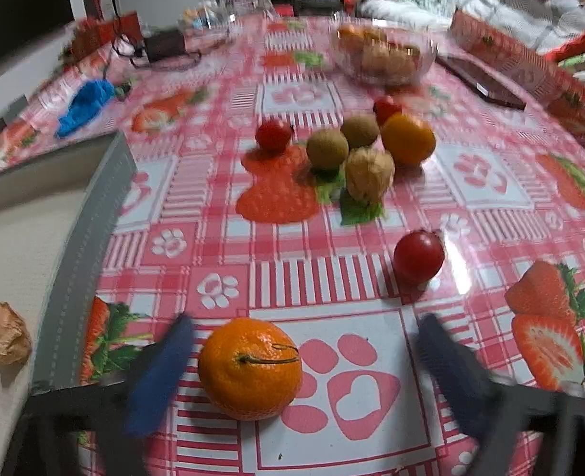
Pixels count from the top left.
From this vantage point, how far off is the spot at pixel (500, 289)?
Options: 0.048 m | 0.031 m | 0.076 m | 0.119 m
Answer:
0.119 m
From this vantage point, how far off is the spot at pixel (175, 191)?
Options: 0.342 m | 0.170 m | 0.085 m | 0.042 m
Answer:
0.170 m
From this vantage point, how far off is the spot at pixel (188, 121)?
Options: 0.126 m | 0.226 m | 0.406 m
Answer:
0.226 m
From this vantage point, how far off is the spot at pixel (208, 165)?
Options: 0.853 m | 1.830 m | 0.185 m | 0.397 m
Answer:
0.185 m
